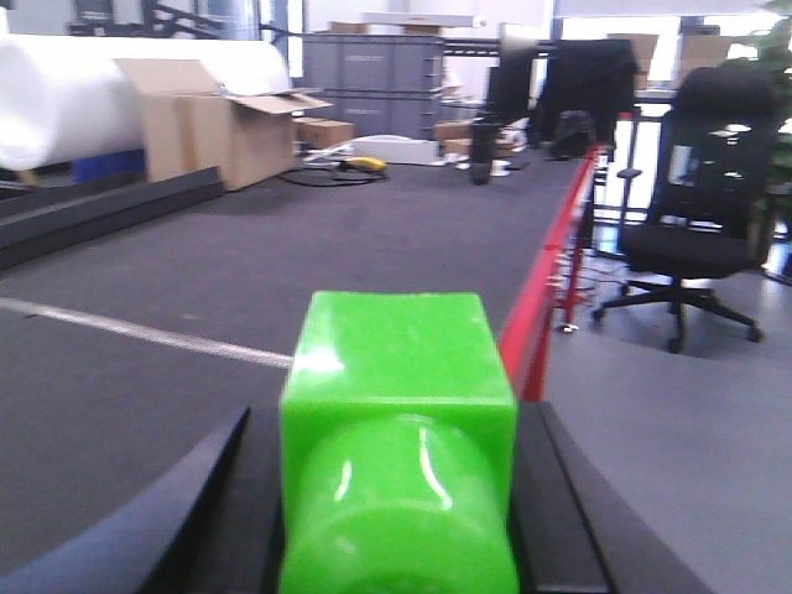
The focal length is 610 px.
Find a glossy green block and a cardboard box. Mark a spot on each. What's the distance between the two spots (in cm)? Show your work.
Glossy green block: pixel (400, 407), depth ≈ 8.9 cm
Cardboard box: pixel (196, 129), depth ≈ 150.9 cm
Gap in the image plane ≈ 58.7 cm
Depth gap = 150.9 − 8.9 = 142.0 cm
Total distance = √(gap in the image plane² + depth gap²) = √(58.7² + 142.0²) = 153.7 cm
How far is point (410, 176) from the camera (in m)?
1.91
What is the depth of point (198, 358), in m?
0.75
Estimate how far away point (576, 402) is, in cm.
261.1
